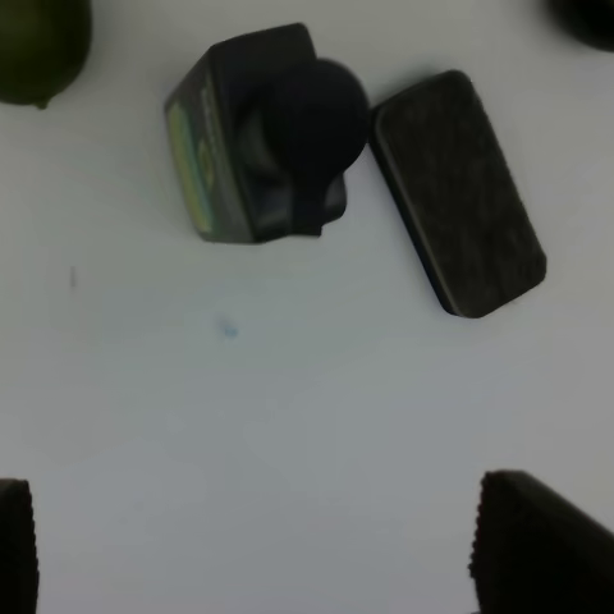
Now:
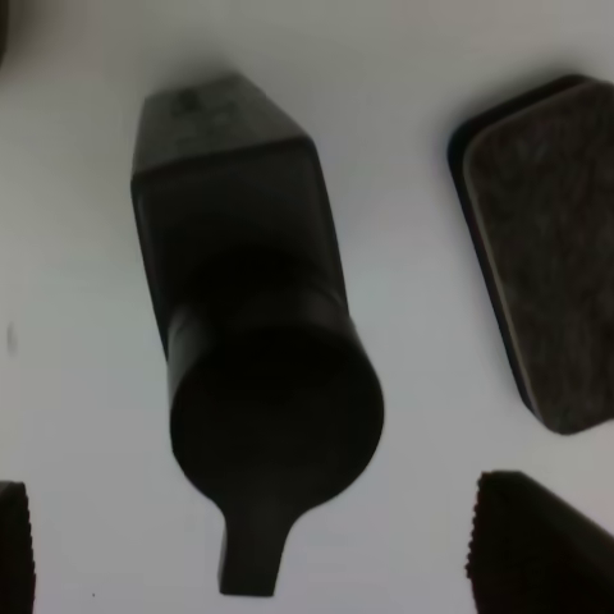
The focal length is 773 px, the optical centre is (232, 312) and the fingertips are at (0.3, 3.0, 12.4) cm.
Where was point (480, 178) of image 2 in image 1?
[388, 133]
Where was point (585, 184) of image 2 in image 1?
[453, 134]
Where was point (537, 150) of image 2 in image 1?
[420, 113]
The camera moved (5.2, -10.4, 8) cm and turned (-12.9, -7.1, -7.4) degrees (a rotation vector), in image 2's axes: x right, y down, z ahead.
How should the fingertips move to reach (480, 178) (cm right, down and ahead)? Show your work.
Same point in image 1: (388, 133)
Lens distortion: small
Corrected for the turn = (388, 133) rotated by (12.9, 7.1, 7.4) degrees = (545, -43)
Parallax in y = -43 - 178 = -221 px
Pixels from centre = -43 - 312 = -355 px
Depth = (focal length * move down - pixels from centre * move ahead) / parallax = (773 * (-10.4) - (-355) * 8) / (-221) = (-8039.2 - (-2840)) / (-221) = -5199.2 / (-221) = 23.5 cm
Right of the camera = (x - centre x) * depth / focal length = (480 - 232) * 23.5 / 773 = 7.5 cm
Down from the camera = (y - centre y) * depth / focal length = (178 - 312) * 23.5 / 773 = -4.1 cm
From the fingertips = (right, down, depth) - fingertips = (7.5, -4.1, 23.5) - (0.3, 3.0, 12.4) = (7.2, -7.1, 11.1) cm
Would closing now pinch that exact spot? no
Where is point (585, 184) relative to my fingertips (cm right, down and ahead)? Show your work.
Same point in image 1: (453, 134)
Lens distortion: small
Corrected for the turn = (453, 134) rotated by (12.9, 7.1, 7.4) degrees = (621, -35)
Parallax in y = -35 - 184 = -219 px
Pixels from centre = -35 - 312 = -347 px
Depth = (focal length * move down - pixels from centre * move ahead) / parallax = (773 * (-10.4) - (-347) * 8) / (-219) = (-8039.2 - (-2776)) / (-219) = -5263.2 / (-219) = 24.0 cm
Right of the camera ≈ 10.8 cm
Down from the camera ≈ -3.9 cm
From the fingertips = (right, down, depth) - fingertips = (10.8, -3.9, 24.0) - (0.3, 3.0, 12.4) = (10.5, -6.9, 11.6) cm
Would closing now pinch that exact spot? no
